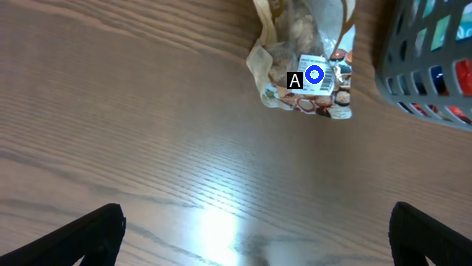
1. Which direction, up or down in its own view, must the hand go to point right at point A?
up
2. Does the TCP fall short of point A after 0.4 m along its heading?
No
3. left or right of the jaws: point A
right
